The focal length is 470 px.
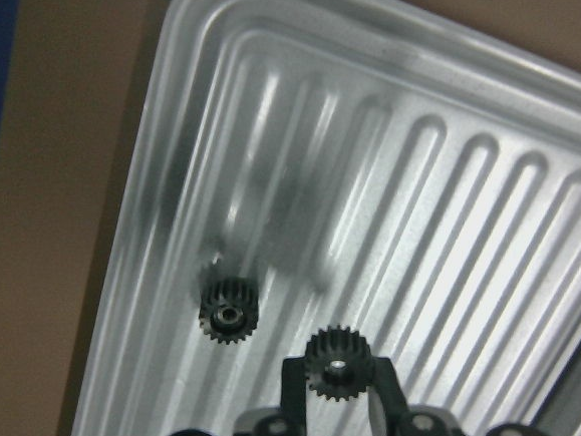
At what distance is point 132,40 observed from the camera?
14.6 cm

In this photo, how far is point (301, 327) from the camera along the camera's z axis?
0.181m

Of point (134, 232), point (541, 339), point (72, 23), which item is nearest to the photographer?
point (72, 23)

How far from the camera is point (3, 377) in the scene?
0.185 meters

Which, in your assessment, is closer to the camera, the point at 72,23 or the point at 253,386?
the point at 72,23

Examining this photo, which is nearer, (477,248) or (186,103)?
(186,103)

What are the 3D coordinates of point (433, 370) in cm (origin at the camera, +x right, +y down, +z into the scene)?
(5.9, 6.2, 18.9)

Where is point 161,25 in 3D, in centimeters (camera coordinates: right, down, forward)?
(-4.0, -5.9, 14.5)

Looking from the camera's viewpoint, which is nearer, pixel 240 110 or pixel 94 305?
pixel 240 110

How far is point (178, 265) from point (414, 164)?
0.300 feet

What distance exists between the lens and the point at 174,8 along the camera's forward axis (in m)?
0.131

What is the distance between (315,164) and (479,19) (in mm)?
70

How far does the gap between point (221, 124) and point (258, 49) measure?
0.088 feet

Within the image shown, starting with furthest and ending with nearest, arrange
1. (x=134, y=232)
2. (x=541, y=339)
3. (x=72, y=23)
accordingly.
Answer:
(x=541, y=339) → (x=134, y=232) → (x=72, y=23)

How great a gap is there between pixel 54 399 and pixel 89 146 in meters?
0.106

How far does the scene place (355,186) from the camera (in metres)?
0.163

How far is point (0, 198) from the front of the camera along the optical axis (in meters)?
0.162

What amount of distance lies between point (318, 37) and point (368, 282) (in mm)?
88

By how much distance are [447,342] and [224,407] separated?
0.094 metres

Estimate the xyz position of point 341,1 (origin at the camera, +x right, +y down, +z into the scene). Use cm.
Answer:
(1.5, -6.5, 13.9)

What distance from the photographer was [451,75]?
0.151 metres

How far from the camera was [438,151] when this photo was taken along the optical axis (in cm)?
16.0

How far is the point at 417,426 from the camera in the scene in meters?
0.111
